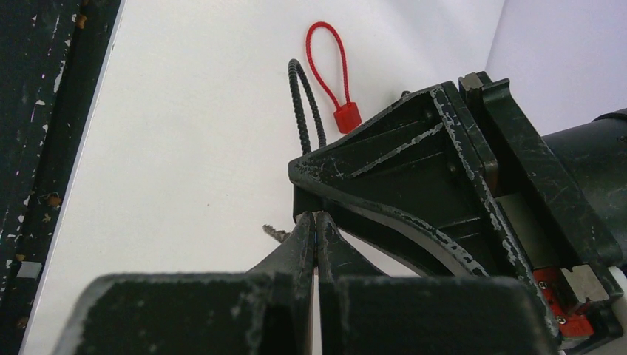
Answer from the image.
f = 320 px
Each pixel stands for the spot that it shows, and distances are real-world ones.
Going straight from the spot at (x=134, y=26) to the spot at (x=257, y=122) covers 14 cm.
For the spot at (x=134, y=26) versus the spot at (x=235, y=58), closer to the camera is the spot at (x=134, y=26).
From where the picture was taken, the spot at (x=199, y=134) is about 31 cm away.
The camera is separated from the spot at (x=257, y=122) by 35 cm.
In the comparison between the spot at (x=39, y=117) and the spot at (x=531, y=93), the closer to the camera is the spot at (x=39, y=117).
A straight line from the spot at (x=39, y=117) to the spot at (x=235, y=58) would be 17 cm long.
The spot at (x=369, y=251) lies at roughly 56 cm from the camera.
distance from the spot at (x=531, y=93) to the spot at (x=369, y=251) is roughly 50 cm
